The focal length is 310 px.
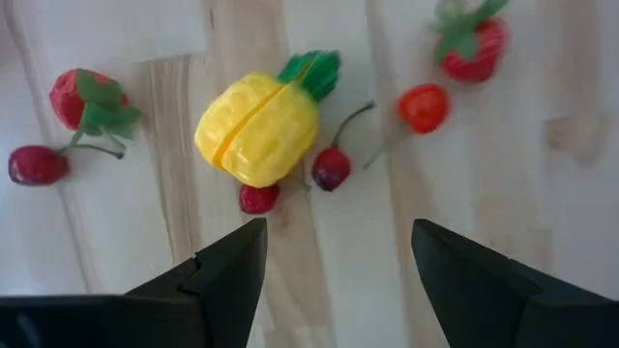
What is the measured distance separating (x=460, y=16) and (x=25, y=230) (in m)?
0.261

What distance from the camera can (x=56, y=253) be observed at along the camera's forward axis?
0.183 meters

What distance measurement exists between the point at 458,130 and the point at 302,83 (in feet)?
0.307

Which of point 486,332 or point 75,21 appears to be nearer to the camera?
point 486,332

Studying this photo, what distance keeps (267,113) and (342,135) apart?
0.180ft

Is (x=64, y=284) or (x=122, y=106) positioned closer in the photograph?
(x=122, y=106)

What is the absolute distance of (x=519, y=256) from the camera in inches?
7.32

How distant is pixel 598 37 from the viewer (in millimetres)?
169

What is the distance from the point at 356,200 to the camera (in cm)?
18.0

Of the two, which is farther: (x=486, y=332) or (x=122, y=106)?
(x=122, y=106)

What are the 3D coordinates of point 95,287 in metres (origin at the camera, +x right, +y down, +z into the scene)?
(-0.131, 0.067, 0.187)

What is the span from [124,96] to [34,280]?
0.417 ft

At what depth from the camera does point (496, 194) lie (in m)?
0.180

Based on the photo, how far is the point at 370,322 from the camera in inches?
7.50

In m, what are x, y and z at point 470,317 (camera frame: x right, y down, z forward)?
(0.038, 0.034, 0.074)

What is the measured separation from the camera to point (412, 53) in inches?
6.66

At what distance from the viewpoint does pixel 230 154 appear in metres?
0.135

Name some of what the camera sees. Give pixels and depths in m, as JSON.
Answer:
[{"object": "leafy strawberry", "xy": [86, 99], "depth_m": 0.143}, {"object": "orange-red cherry tomato", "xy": [424, 106], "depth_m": 0.155}, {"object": "green crown", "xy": [319, 75], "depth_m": 0.147}]
